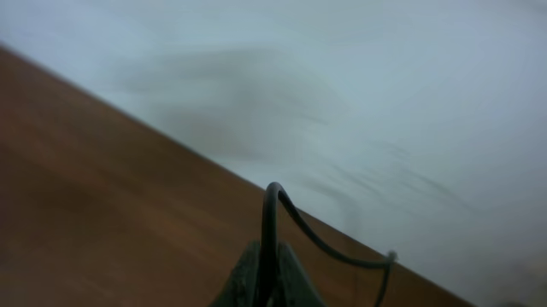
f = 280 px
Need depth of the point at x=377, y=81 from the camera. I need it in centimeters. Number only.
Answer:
25.7
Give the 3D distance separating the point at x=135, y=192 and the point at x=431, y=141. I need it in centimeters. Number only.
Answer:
40.4
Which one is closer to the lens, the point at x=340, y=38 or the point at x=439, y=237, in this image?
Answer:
point at x=340, y=38
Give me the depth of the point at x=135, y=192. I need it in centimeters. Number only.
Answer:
42.5
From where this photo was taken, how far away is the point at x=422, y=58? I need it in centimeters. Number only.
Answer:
22.7
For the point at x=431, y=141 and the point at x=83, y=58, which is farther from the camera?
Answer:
point at x=83, y=58
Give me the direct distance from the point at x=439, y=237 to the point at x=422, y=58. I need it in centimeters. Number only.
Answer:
25.7
